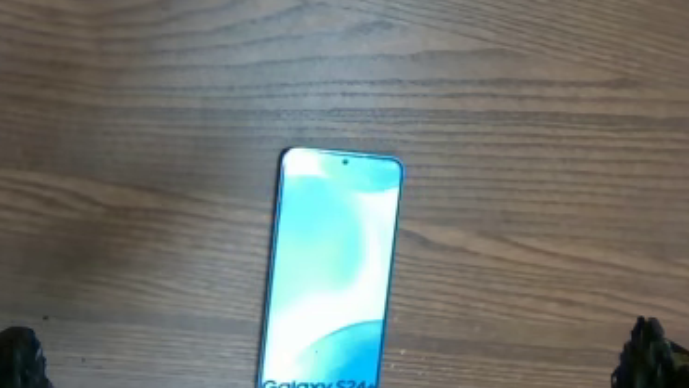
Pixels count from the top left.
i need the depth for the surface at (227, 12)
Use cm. Approximately 33.7 cm
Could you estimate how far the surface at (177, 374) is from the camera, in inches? Approximately 14.2 in
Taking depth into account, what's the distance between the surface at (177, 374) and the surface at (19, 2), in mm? Approximately 225 mm
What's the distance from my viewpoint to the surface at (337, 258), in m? Approximately 0.368 m
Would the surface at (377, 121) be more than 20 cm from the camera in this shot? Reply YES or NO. YES
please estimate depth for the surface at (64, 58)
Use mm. Approximately 319 mm
